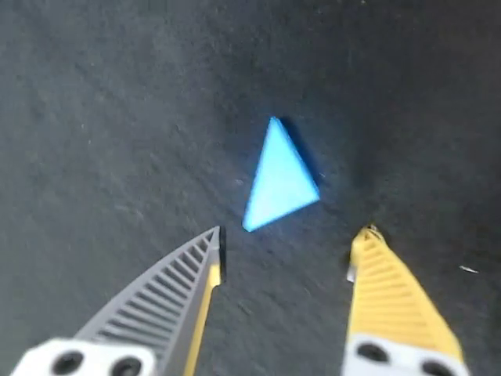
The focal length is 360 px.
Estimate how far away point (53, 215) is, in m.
0.19
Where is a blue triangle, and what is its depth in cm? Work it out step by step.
Position in the image: (284, 187)
Edge pixels: (256, 173), (317, 189)
Apparent size = sqrt((317 - 256)^2 + (189 - 173)^2) = 63 px
Real size ≈ 2.5 cm
Distance from the camera = focal length * real size / apparent size = 360 * 2.5 / 63 = 14.3 cm
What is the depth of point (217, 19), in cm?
13.8
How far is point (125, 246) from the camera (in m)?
0.18
